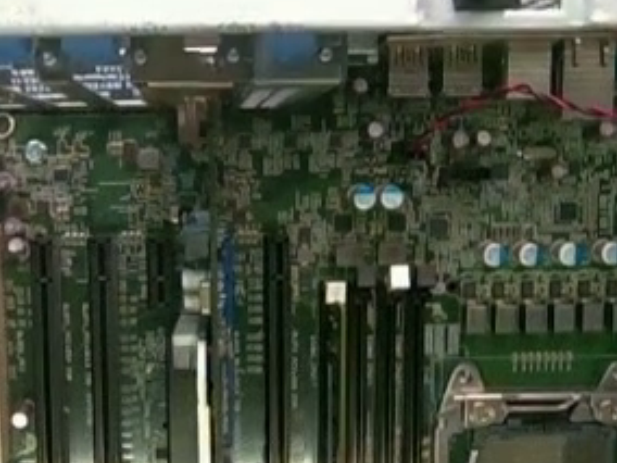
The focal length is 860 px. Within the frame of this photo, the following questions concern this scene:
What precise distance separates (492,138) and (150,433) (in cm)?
16.0

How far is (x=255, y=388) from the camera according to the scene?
30.4 cm

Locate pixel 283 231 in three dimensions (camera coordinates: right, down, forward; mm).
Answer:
(-9, 0, 303)

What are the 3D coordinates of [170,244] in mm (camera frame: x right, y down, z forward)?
(-49, 5, 297)

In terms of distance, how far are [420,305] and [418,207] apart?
0.03 m

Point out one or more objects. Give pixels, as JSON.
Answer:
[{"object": "thin dark strip", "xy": [205, 368]}]

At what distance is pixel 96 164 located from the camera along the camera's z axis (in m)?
0.29

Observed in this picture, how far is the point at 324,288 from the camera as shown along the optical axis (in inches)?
11.60

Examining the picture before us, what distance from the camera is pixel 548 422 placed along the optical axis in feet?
1.05

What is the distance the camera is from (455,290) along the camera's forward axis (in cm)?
31.2

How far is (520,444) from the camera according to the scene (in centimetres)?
31.8

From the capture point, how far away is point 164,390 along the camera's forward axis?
0.30 m

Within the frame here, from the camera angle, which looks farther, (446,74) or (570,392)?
(570,392)

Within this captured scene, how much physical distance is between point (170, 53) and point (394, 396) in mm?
171

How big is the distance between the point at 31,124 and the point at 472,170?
0.15 metres

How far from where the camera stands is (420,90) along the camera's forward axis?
0.956ft

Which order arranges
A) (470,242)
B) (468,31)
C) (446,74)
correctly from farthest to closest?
1. (470,242)
2. (446,74)
3. (468,31)
